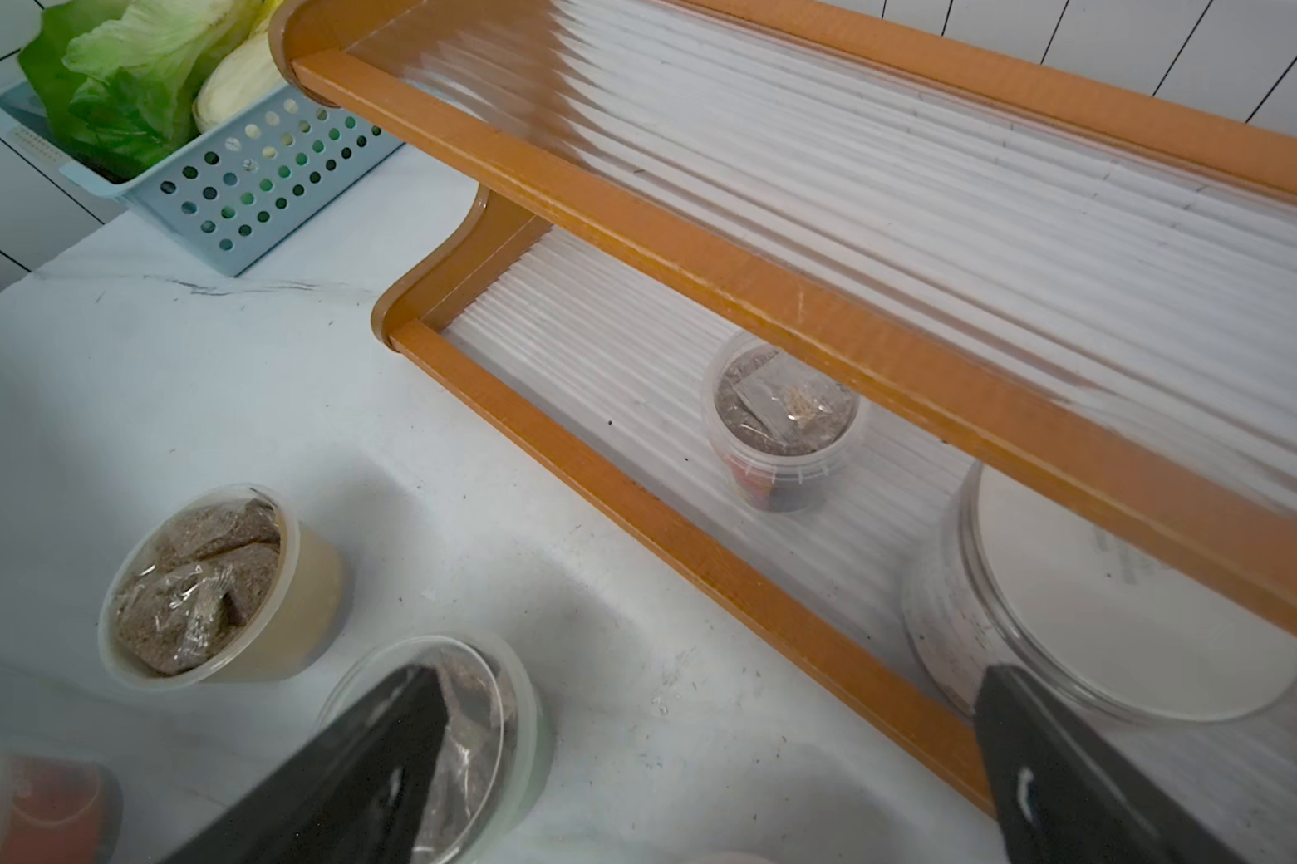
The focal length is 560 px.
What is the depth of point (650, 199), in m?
0.184
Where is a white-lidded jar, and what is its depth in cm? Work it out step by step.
Location: (777, 483)
Edges: (703, 390), (840, 470)
Span in pixels = √((840 − 703)² + (470 − 390)²) = 159 px
Real span ≈ 6.3 cm
Depth = focal length × real span ÷ span in pixels = 560 × 6.3 ÷ 159 = 22.2 cm
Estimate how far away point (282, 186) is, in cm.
40.8
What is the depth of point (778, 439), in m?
0.223
